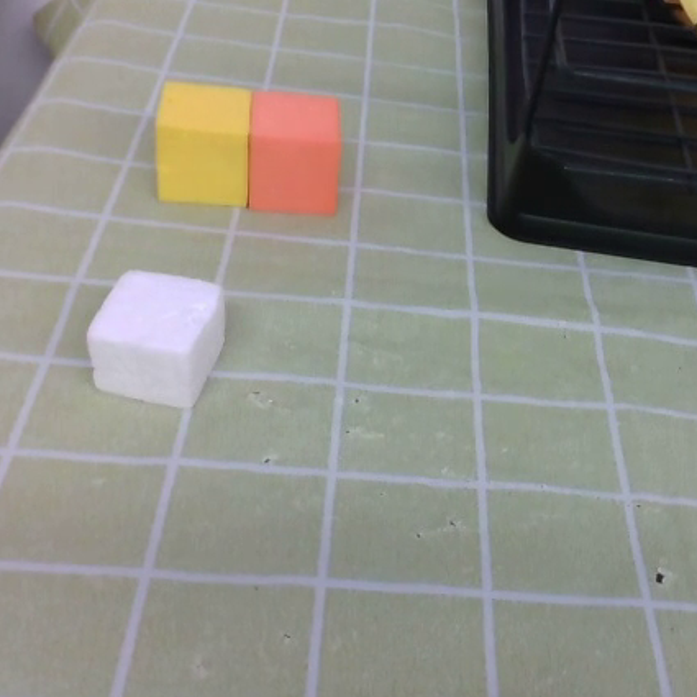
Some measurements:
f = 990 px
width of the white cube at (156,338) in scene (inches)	1.7
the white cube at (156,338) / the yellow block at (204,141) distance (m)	0.114
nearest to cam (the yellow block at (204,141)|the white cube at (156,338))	white cube
